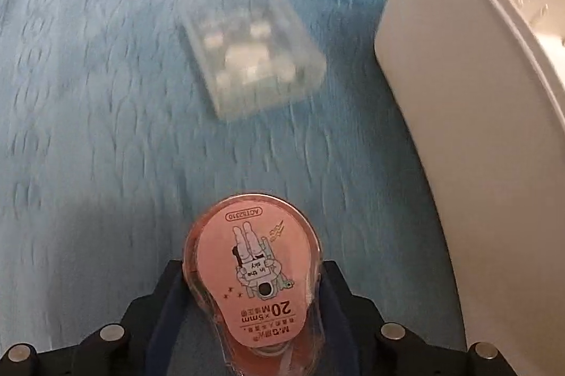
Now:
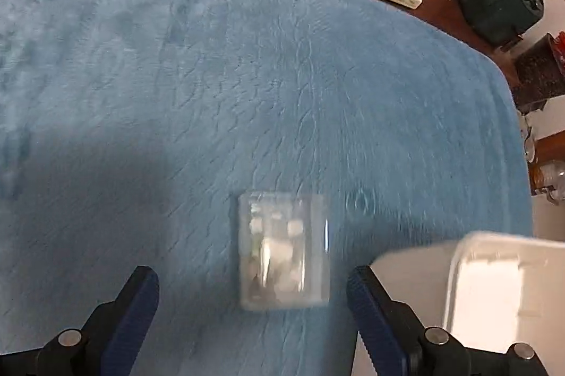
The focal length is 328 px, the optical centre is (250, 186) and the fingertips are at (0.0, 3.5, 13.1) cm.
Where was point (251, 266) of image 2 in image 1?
[219, 78]
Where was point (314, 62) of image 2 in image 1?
out of view
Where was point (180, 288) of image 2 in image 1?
[141, 131]
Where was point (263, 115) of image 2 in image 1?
out of view
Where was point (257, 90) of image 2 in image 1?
out of view
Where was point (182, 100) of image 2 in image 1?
out of view
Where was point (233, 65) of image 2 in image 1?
out of view
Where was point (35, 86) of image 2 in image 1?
out of view
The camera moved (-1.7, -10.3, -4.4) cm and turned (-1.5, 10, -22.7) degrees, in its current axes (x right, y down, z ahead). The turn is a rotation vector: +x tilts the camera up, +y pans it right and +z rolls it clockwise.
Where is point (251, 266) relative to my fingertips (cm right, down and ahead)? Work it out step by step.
Same point in image 1: (219, 78)
Lens distortion: small
With the camera's turn undone = (219, 78) rotated by (1.5, -10, 22.7) degrees = (209, 51)
Disparity in y = 51 - 266 = -215 px
Pixels from centre = 51 - 186 = -135 px
Depth = (focal length × move down - pixels from centre × move ahead) / disparity = (328 × (-10.3) - (-135) × (-4.4)) / (-215) = (-3378.4 - 594) / (-215) = -3972.4 / (-215) = 18.5 cm
Right of the camera = (x - centre x) × depth / focal length = (251 - 250) × 18.5 / 328 = 0.1 cm
Down from the camera = (y - centre y) × depth / focal length = (266 - 186) × 18.5 / 328 = 4.5 cm
From the fingertips = (right, down, depth) - fingertips = (0.1, 4.5, 18.5) - (0.0, 3.5, 13.1) = (0.1, 1.0, 5.4) cm
Between the fingers? no
